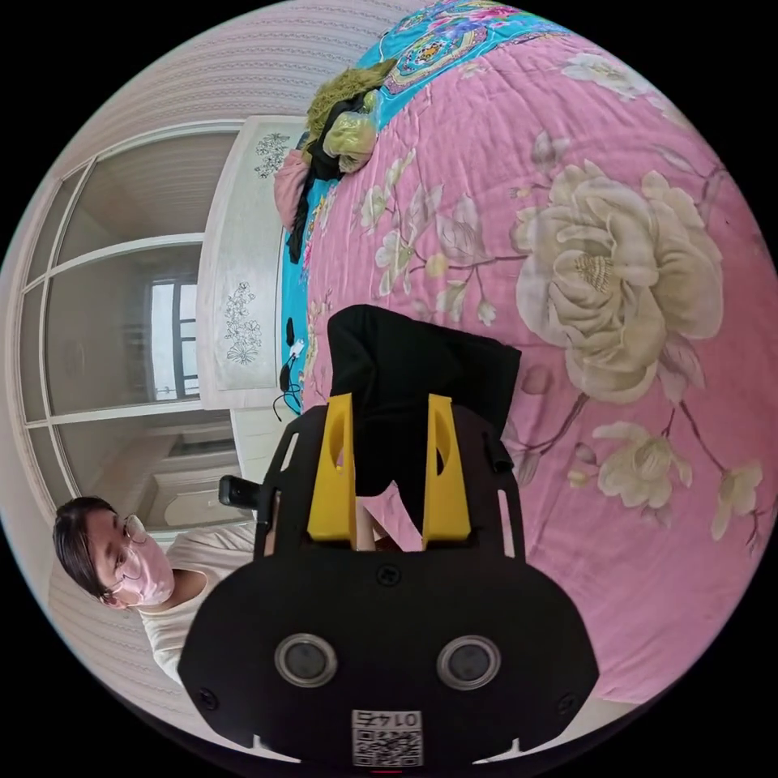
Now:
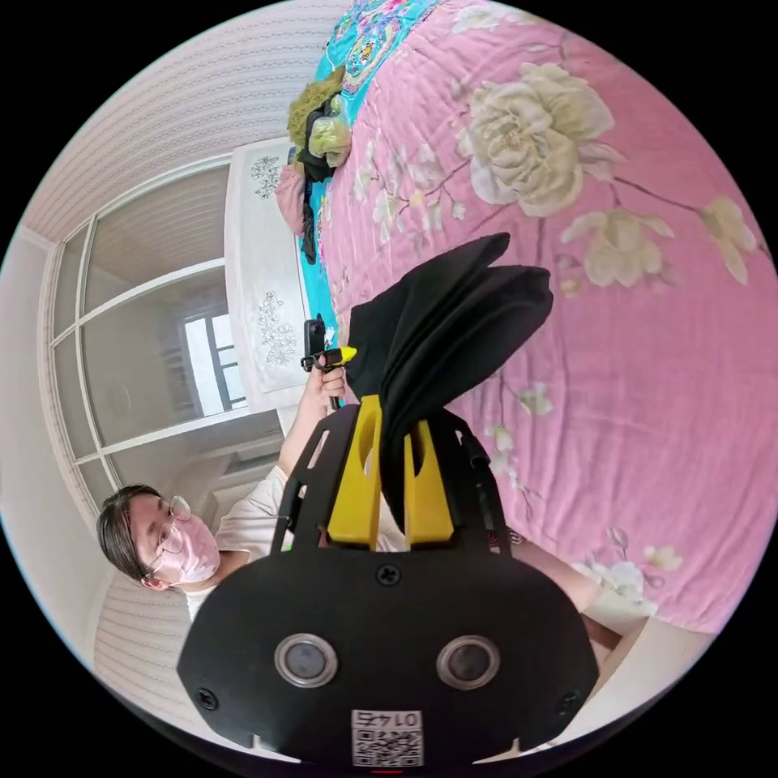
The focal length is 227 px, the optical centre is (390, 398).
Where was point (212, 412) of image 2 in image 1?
[164, 398]
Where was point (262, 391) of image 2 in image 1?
[217, 387]
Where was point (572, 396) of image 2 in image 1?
[536, 551]
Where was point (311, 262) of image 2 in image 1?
[294, 261]
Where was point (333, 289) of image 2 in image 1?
[311, 306]
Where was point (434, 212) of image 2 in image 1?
[455, 296]
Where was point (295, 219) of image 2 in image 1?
[287, 210]
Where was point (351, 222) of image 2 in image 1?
[348, 246]
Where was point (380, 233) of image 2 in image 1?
[380, 281]
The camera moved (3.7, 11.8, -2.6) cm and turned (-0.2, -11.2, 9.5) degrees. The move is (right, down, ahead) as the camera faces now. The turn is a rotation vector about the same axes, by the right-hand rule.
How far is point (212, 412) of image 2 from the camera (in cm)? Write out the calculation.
Match in image 1: (164, 398)
Lens distortion: too large to triangulate
Depth by eye: about 124.3 cm
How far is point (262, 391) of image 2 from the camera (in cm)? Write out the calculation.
Match in image 1: (217, 387)
Lens distortion: too large to triangulate
Depth by eye: about 122.0 cm
